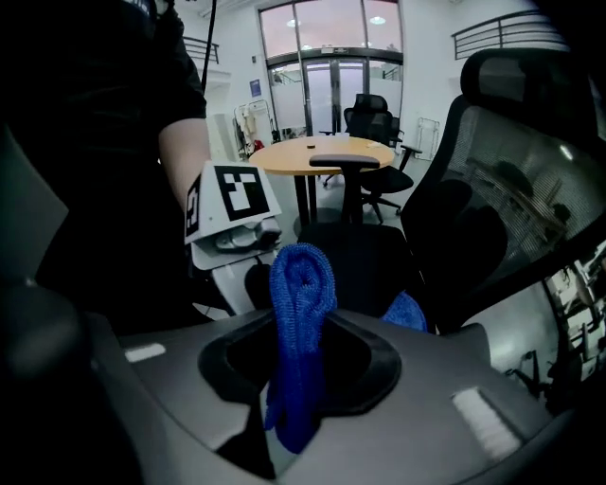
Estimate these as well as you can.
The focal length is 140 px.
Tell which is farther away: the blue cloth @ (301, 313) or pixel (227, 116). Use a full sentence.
Between the blue cloth @ (301, 313) and pixel (227, 116), the one lying at greater depth is pixel (227, 116).
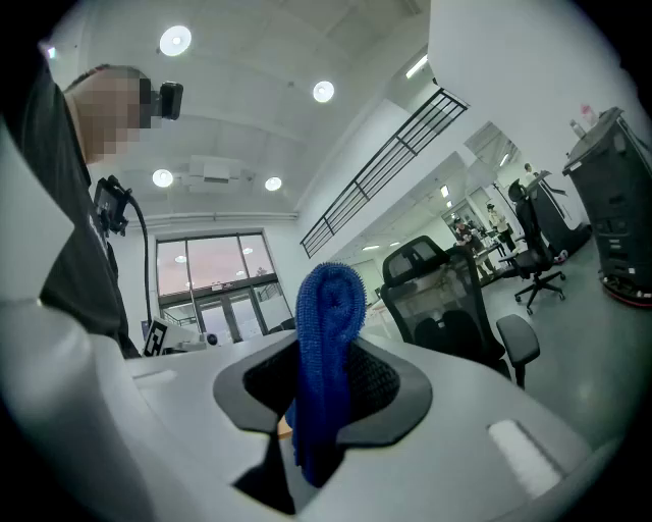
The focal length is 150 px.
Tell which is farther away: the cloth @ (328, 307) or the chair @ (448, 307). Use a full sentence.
Between the cloth @ (328, 307) and the chair @ (448, 307), the one lying at greater depth is the chair.
